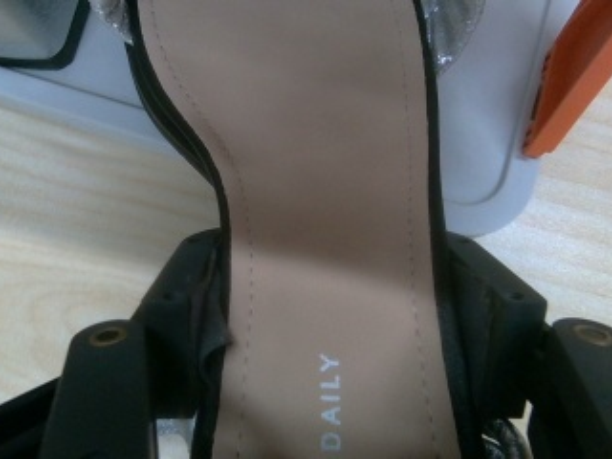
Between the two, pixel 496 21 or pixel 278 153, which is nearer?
pixel 278 153

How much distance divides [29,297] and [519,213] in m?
0.161

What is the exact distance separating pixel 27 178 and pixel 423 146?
0.134m

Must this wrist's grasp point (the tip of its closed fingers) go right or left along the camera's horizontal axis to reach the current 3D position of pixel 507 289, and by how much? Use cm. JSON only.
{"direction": "right", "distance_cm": 3.2}

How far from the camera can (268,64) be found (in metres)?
0.089

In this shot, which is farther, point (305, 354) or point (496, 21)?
point (496, 21)

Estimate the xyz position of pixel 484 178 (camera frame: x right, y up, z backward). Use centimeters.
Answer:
(5.5, 1.6, -13.1)

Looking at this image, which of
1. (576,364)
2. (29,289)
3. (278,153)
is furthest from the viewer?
(29,289)

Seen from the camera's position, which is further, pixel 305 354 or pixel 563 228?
pixel 563 228

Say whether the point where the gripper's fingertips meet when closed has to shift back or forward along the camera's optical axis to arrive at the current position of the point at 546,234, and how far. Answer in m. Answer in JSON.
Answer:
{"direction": "forward", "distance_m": 0.028}

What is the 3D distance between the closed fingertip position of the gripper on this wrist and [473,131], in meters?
0.065

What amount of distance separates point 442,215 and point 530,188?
60mm

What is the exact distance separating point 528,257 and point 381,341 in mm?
87

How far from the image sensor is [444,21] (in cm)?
9.5

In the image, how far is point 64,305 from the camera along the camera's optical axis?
13.6 cm

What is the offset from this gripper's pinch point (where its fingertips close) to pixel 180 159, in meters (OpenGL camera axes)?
(-0.047, 0.031, -0.030)

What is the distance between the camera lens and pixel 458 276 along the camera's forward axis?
3.36 inches

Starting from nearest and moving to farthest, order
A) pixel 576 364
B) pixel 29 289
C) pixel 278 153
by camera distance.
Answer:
1. pixel 576 364
2. pixel 278 153
3. pixel 29 289

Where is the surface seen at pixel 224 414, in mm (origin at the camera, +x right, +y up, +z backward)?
(-14, -32, -71)

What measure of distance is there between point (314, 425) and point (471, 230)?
3.25 inches

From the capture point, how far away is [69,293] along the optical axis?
0.136 metres

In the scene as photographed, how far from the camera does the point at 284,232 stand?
8.2 centimetres

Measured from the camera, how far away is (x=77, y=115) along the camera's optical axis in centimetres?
13.4

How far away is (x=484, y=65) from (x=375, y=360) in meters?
0.107

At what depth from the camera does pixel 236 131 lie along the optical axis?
8.6cm

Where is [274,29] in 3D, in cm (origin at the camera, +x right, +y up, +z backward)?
(-0.7, 4.3, -9.0)

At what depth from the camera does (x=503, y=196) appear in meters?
0.130
